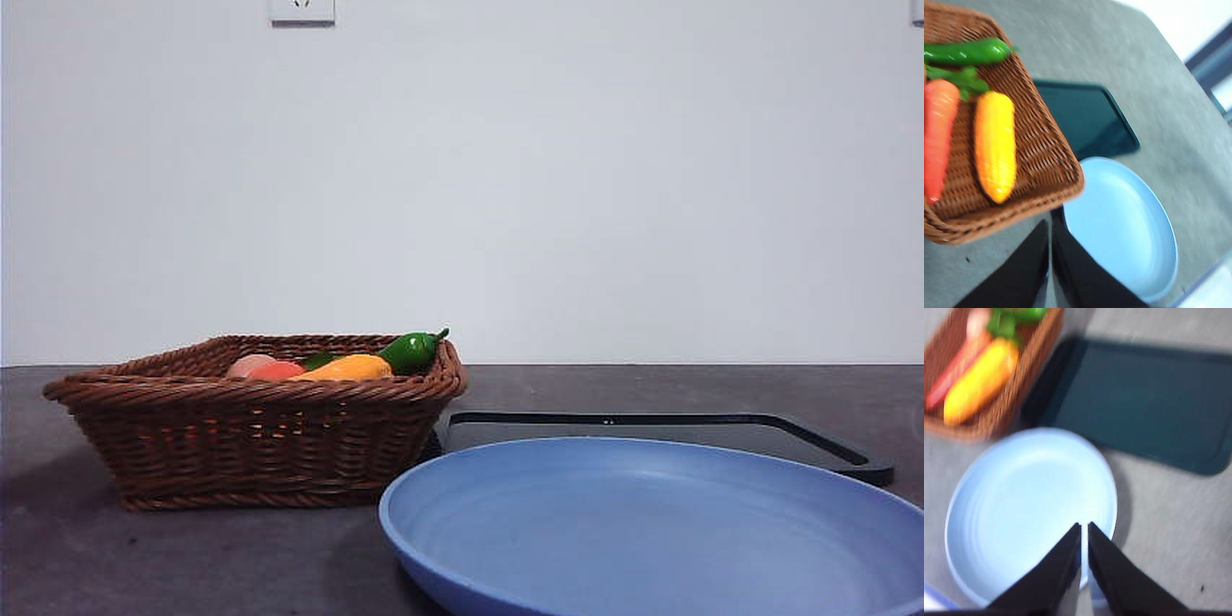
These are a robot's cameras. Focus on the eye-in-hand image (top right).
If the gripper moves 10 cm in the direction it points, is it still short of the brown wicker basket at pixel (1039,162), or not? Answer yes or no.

yes

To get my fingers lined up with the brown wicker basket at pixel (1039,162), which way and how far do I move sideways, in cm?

left by 1.5 cm

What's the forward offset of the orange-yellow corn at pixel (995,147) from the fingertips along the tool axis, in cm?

about 19.5 cm

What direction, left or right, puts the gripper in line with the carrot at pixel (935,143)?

left

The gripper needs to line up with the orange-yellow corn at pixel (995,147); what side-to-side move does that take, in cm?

left by 6.0 cm

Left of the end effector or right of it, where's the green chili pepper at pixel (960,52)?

left

